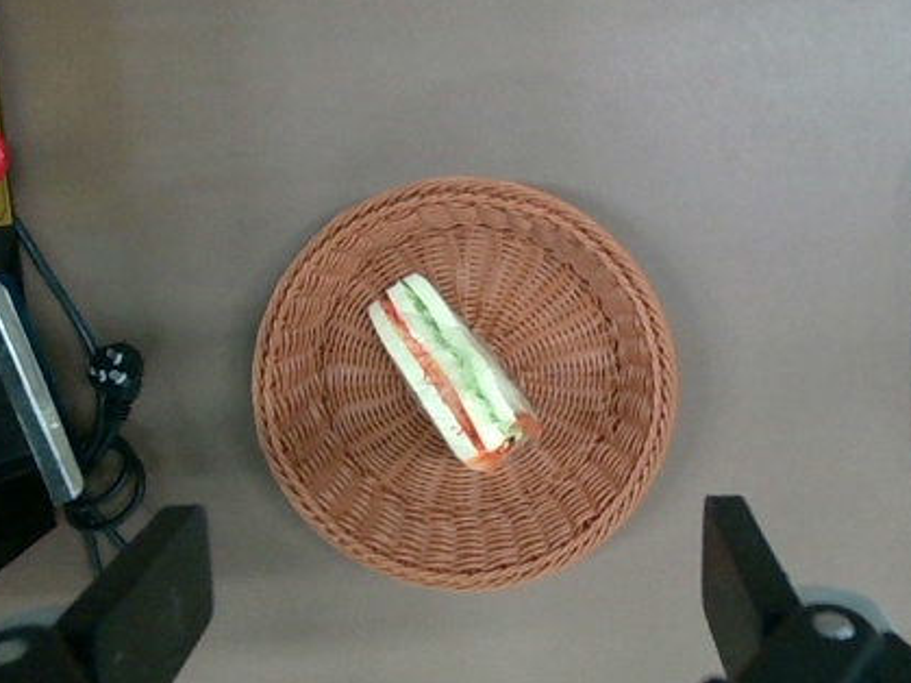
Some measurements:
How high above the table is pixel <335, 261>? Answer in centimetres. approx. 4.1cm
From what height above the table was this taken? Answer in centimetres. approx. 62.6cm
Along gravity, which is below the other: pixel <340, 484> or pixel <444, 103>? pixel <444, 103>
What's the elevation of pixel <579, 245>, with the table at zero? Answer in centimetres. approx. 4.2cm
